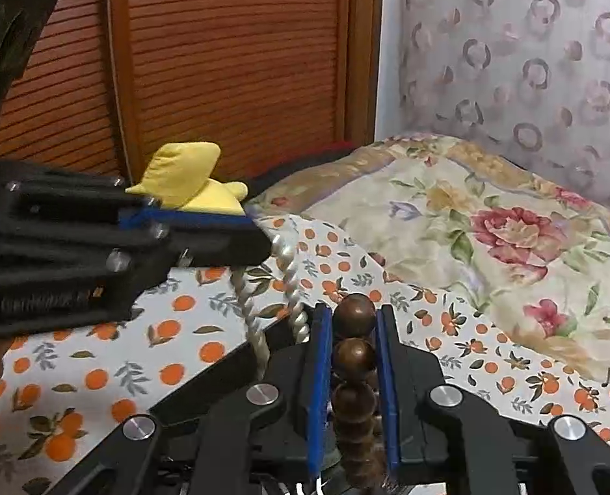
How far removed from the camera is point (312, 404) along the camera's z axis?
8.2 cm

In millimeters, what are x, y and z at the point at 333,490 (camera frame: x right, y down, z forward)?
(12, 136, 195)

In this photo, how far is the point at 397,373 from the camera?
8.8 cm

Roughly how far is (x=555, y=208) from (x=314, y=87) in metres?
0.808

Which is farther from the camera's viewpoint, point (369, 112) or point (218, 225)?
point (369, 112)

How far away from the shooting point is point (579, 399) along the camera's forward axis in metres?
0.481

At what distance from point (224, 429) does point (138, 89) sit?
0.853 m

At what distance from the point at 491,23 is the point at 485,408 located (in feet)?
6.693

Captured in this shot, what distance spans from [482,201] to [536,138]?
0.948 metres

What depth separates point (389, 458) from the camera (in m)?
0.069

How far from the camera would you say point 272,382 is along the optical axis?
91mm

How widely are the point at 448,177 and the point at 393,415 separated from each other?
114.5 cm

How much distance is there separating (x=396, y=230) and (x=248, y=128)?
47.3 centimetres

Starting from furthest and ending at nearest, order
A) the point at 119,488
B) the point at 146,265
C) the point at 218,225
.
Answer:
the point at 218,225 → the point at 146,265 → the point at 119,488

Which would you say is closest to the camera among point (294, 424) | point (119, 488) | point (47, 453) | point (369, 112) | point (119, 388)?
point (119, 488)

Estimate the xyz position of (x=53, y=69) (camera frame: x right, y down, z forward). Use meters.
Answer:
(-0.525, -0.344, 0.638)

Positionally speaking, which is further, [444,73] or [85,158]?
[444,73]

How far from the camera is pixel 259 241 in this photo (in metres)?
0.161

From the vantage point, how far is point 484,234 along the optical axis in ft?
3.008

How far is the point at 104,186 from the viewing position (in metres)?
0.161

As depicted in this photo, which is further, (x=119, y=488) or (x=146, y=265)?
(x=146, y=265)

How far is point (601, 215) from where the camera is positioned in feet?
3.100

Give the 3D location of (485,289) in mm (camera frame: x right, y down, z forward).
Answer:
(362, 89, 750)
